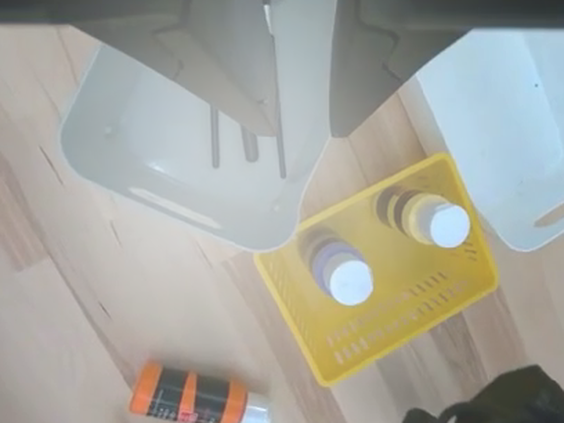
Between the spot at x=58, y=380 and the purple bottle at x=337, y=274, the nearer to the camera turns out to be the purple bottle at x=337, y=274.
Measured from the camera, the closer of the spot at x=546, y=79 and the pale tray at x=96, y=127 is the pale tray at x=96, y=127.
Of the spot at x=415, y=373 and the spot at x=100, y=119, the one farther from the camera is the spot at x=415, y=373.
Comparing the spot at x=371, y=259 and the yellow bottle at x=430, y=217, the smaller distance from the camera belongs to the yellow bottle at x=430, y=217.
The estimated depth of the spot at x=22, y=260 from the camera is 13.3 inches.
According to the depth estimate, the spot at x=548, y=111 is 14.3 inches from the camera.
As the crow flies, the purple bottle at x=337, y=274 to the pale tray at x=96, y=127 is 6.9 inches.
